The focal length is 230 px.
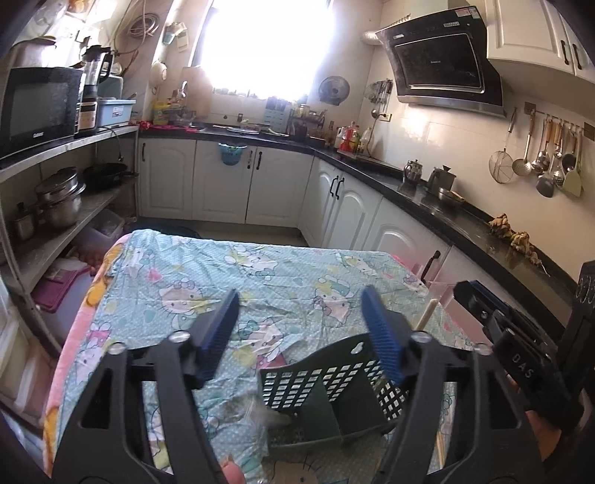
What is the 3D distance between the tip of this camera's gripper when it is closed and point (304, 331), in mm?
265

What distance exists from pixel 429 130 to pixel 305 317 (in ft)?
4.786

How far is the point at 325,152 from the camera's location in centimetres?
145.8

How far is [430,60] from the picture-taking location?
34.58 inches

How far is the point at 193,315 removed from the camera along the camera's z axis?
33.8 cm

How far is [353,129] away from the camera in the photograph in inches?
66.43

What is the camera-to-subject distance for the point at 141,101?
1.209 m

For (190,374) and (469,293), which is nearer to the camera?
(190,374)

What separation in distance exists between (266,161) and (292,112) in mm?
705

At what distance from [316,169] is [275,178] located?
0.955 feet

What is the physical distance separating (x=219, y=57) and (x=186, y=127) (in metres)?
0.877

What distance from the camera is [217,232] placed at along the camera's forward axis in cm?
158.5

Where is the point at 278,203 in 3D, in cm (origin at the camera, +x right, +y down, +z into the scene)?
(-13.9, -24.8, 168.9)

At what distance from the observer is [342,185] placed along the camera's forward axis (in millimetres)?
1216

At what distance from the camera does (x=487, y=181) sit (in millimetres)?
844

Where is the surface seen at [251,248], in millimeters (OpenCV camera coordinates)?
(-111, 26, 556)

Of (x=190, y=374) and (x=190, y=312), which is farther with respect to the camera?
(x=190, y=312)

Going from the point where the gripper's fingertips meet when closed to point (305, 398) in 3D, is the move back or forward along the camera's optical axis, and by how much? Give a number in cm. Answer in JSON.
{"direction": "forward", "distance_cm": 8.7}

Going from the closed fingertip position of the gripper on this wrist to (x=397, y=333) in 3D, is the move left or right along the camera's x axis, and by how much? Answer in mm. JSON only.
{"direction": "right", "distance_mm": 41}

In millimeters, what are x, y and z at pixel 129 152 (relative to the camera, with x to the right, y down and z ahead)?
(-1114, -561, 1149)

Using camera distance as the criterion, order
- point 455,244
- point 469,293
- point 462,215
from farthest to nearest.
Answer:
point 462,215
point 455,244
point 469,293

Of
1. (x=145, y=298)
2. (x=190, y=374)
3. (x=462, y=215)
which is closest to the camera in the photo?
(x=190, y=374)

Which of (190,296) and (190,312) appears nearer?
(190,312)

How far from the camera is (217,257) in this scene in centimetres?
49.0

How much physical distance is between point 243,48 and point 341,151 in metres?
1.386

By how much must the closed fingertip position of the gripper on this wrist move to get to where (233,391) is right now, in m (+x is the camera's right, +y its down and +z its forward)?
(-0.082, 0.165, 0.111)

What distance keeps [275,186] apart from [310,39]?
5.072 feet
